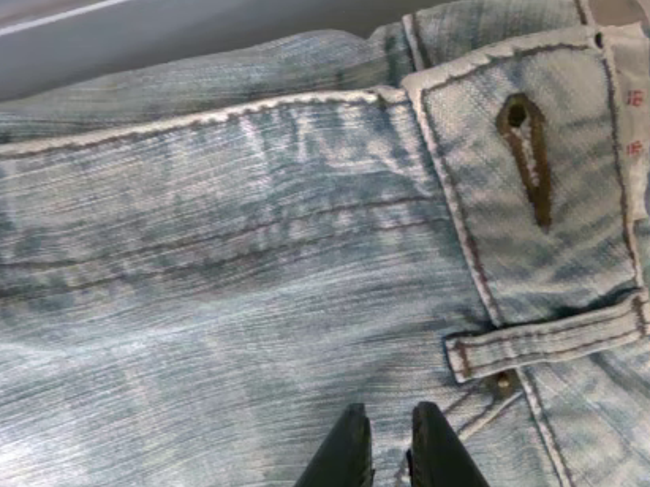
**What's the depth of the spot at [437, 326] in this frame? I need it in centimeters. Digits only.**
12.6

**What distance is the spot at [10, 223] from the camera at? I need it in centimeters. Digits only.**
13.1

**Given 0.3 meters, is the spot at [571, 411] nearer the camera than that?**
Yes.

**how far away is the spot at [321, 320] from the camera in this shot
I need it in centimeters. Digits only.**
13.3

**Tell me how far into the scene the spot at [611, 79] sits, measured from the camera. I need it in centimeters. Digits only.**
10.1

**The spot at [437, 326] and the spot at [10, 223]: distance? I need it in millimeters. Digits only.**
104

